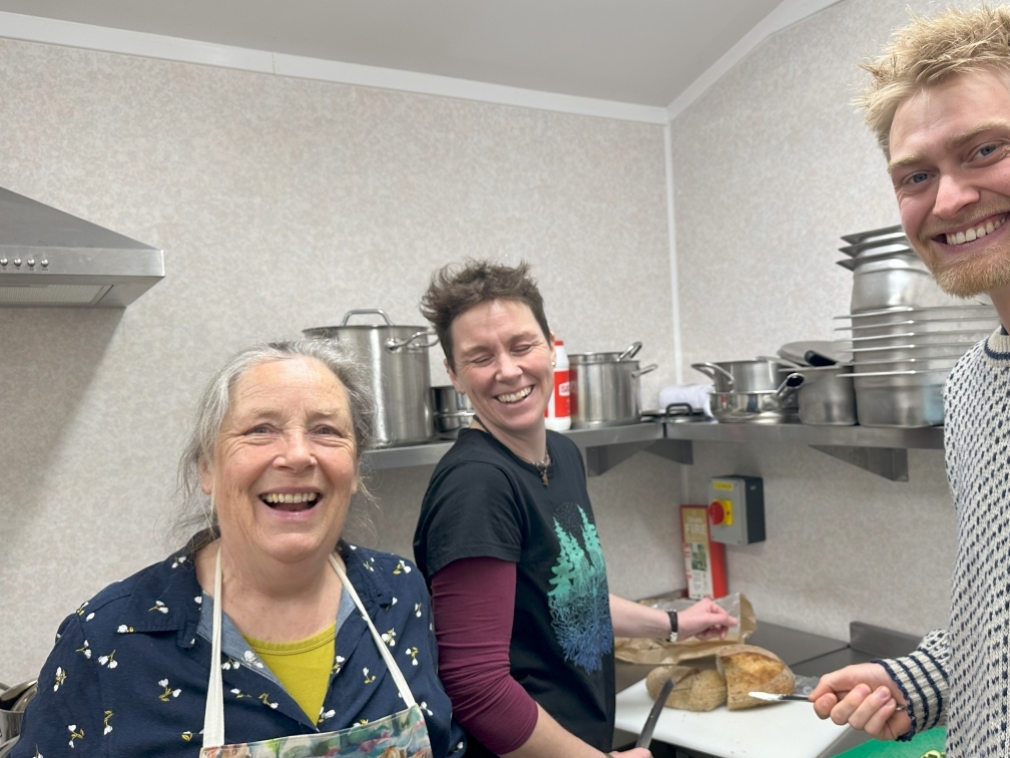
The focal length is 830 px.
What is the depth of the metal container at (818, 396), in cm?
164.8
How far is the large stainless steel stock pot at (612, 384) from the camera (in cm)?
204.9
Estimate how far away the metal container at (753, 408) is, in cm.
186.4
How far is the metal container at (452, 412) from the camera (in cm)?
185.5
